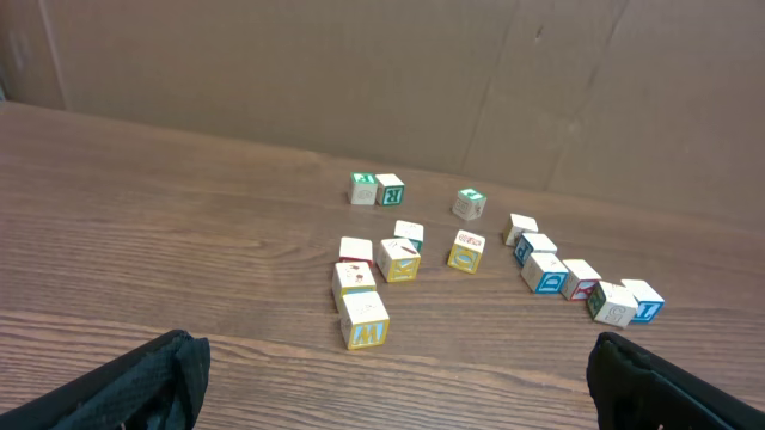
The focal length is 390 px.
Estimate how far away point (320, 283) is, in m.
0.356
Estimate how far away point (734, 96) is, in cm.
57.4
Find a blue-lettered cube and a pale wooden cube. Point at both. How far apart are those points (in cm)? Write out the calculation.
Blue-lettered cube: at (649, 300), depth: about 37.3 cm
Pale wooden cube: at (365, 320), depth: about 28.9 cm
Gap across the image: about 27.2 cm
Depth gap = 37.3 - 28.9 = 8.4 cm
Straight-line distance = sqrt(gap across the image^2 + depth gap^2) = sqrt(27.2^2 + 8.4^2) = 28.5 cm
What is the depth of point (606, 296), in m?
0.369
